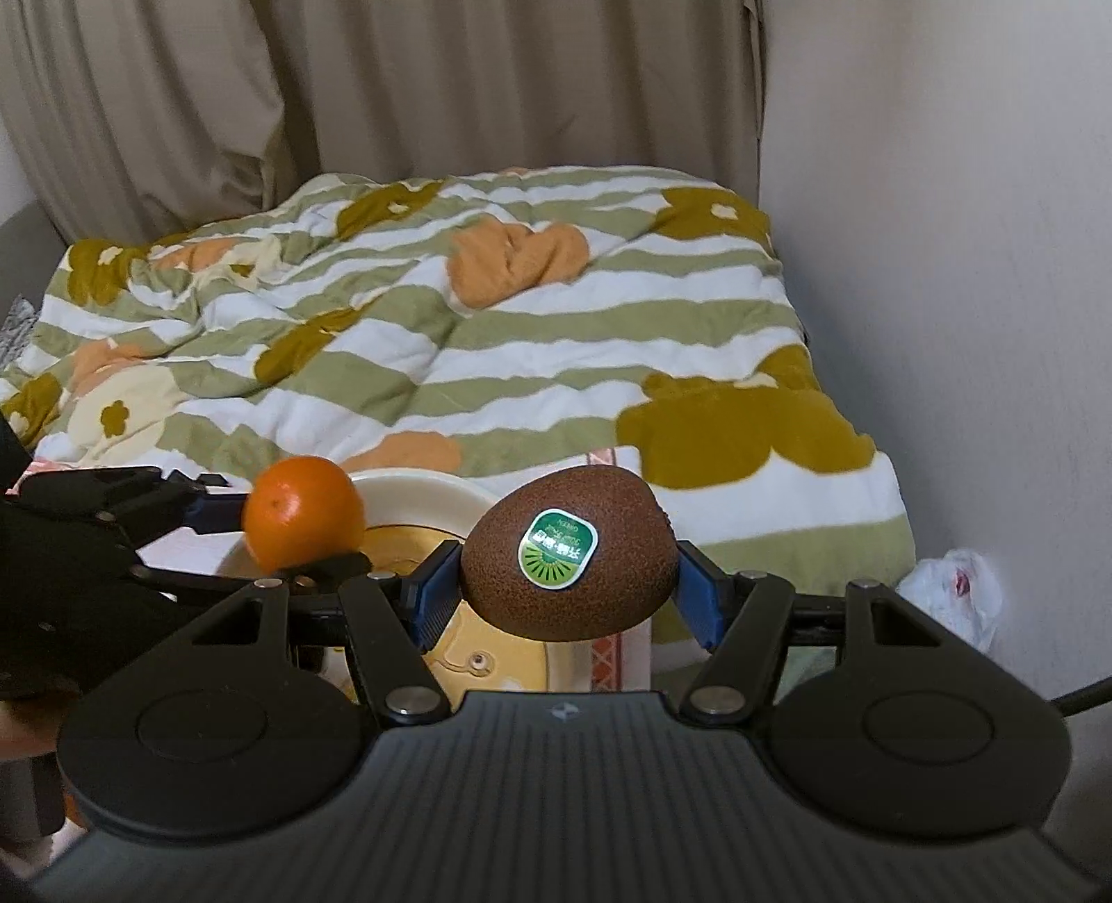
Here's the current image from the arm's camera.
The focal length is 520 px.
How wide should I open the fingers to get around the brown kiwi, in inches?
2
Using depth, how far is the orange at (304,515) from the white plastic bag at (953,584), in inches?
25
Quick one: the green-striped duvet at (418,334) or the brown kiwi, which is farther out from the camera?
green-striped duvet
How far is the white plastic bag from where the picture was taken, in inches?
18
